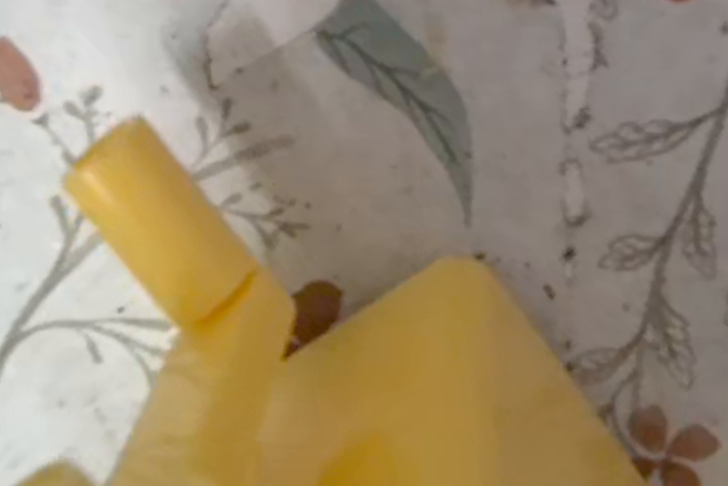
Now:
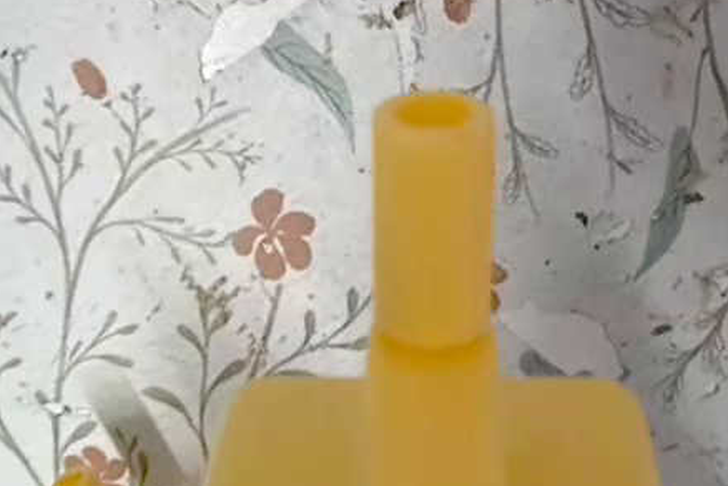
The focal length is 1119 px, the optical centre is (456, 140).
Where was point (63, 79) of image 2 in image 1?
out of view
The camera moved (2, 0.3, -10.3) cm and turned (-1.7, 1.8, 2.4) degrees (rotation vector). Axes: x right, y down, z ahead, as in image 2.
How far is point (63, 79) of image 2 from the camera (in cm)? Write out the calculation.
In image 1: out of view, so can't triangulate
Depth ≈ 23.2 cm
